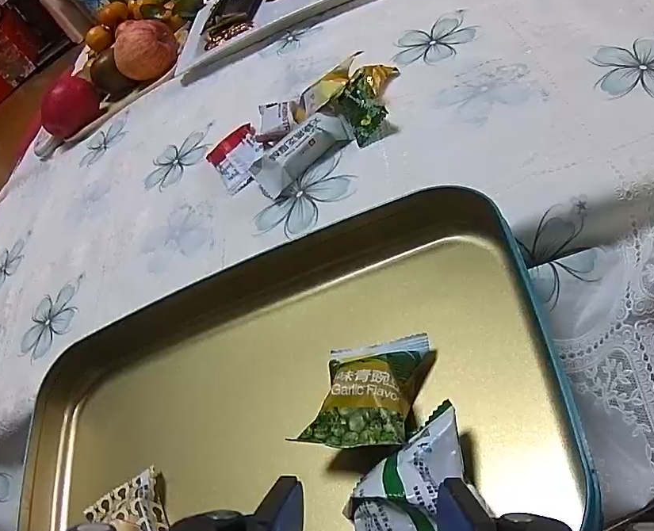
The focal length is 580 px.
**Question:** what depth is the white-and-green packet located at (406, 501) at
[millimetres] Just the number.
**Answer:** 200

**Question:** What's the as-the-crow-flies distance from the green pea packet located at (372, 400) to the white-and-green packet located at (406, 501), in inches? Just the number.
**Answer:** 2.0

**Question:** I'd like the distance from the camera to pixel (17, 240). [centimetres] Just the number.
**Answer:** 61.8

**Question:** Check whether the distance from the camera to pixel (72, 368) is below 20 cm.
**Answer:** Nope

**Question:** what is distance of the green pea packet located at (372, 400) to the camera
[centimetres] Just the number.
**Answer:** 24.1

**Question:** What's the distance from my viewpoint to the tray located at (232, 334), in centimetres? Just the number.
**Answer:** 34.3

